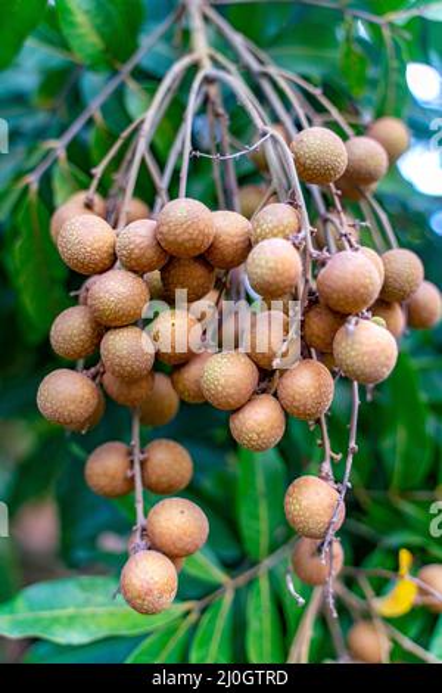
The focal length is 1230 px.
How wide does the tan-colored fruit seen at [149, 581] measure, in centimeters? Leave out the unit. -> 2.4
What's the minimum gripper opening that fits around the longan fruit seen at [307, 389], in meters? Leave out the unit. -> 0.024
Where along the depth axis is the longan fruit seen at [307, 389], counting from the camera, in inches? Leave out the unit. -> 19.3
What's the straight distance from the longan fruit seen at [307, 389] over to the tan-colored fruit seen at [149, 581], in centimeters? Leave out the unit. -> 10.4
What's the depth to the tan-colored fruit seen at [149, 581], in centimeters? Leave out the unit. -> 50.8
